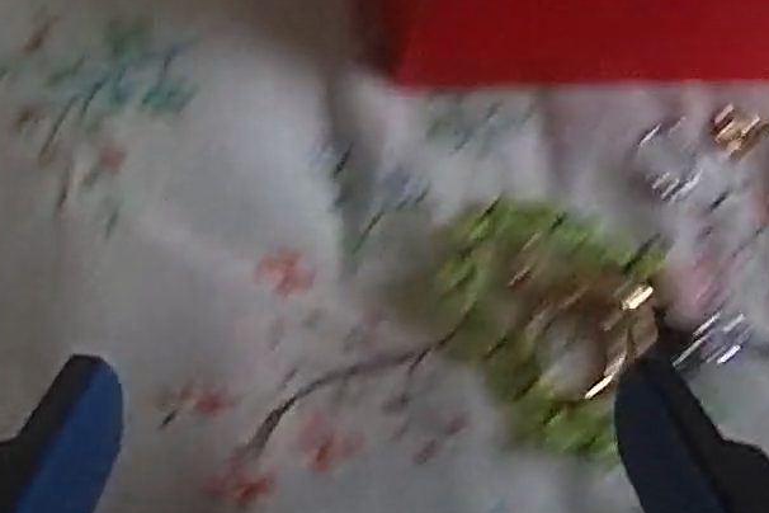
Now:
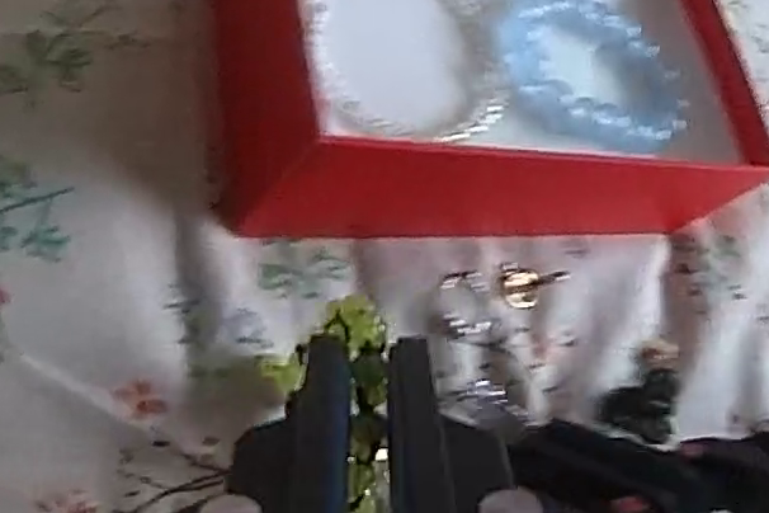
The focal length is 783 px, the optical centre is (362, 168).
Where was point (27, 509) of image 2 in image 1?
[145, 405]
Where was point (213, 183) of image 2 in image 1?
[364, 36]
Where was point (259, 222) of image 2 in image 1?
[415, 59]
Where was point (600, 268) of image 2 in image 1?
out of view
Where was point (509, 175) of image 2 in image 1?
out of view
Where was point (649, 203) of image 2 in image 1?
out of view
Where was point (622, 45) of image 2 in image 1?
out of view
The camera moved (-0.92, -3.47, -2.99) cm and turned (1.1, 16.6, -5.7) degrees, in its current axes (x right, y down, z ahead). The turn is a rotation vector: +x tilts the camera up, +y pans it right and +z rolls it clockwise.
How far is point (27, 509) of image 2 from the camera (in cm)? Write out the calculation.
Same point in image 1: (145, 405)
Lens distortion: too large to triangulate
Estimated depth ≈ 15.1 cm
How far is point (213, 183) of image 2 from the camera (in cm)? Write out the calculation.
Same point in image 1: (364, 36)
Lens distortion: small
Corrected for the turn = (364, 36) rotated by (-1.1, -16.6, 5.7) degrees = (145, 36)
Parallax in y = 36 - 183 = -147 px
Pixels from centre = 36 - 168 = -132 px
Depth = (focal length · move down - pixels from centre · move ahead) / parallax = (783 · (-3.47) - (-132) · (-2.99)) / (-147) = (-2717.01 - 394.68) / (-147) = -3111.69 / (-147) = 21.2 cm
